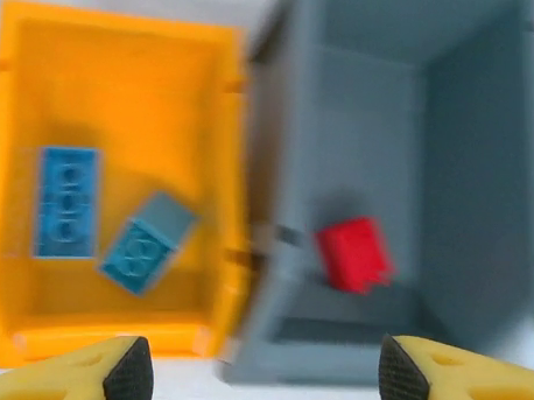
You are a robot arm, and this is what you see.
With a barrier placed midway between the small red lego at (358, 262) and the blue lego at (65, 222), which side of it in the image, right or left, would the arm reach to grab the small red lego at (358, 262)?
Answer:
Right
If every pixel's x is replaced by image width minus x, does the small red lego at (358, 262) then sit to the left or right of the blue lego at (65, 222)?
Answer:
Left
